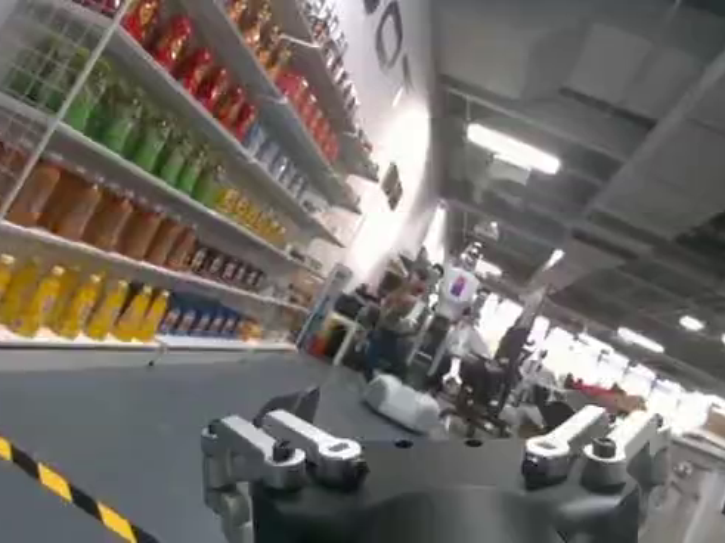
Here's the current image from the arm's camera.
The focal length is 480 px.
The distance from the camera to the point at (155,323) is 9 ft.
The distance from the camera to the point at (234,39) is 7 ft.
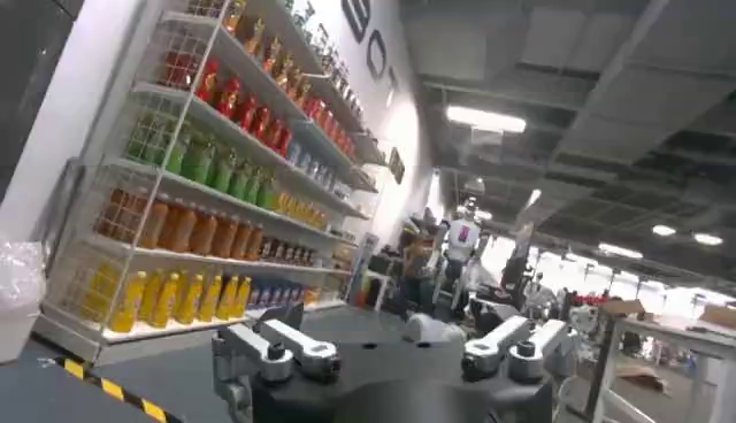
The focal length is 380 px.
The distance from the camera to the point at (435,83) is 19 ft.
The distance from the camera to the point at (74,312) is 5 ft.
